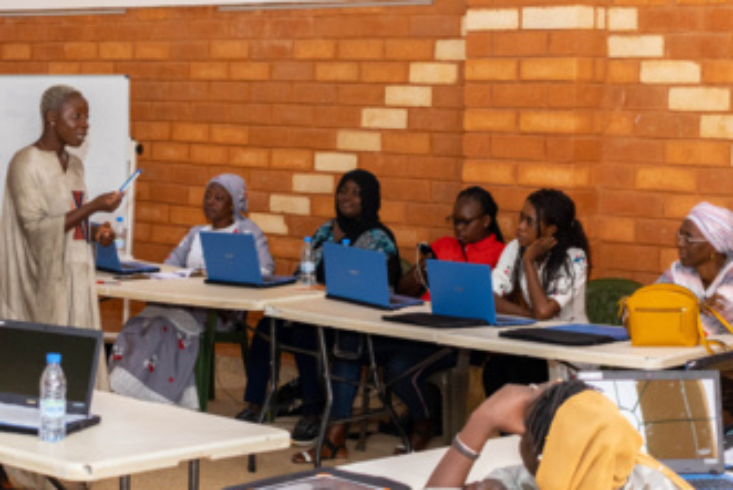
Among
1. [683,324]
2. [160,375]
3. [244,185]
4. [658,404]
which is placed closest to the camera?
[658,404]

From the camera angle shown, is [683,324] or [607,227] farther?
[607,227]

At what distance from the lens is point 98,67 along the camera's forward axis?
904cm

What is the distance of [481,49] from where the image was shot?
702 cm

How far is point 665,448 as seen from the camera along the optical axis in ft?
11.6

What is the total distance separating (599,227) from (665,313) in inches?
67.6

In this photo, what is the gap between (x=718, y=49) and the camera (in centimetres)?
653

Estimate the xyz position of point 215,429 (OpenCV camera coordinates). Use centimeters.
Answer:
(-39, 47, 392)

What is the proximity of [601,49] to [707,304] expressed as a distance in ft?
5.61

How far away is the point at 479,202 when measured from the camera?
6642 millimetres

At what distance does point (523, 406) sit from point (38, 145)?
139 inches

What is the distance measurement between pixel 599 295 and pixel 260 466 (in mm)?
1613

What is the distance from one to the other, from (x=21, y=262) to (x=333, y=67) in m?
2.59

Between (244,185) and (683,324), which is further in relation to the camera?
(244,185)

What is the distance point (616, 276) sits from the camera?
6912 mm

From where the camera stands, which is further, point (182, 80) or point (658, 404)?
point (182, 80)

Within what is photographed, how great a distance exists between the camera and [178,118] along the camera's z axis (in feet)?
28.6

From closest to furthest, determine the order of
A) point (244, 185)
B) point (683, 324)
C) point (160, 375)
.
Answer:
point (683, 324) → point (160, 375) → point (244, 185)

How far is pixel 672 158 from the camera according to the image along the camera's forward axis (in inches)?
264

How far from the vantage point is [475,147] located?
707 cm

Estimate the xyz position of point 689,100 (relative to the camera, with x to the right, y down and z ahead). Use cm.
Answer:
(138, -62, 662)

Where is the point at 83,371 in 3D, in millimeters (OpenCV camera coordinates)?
(-746, 332, 3978)

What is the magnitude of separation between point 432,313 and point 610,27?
1.70 meters
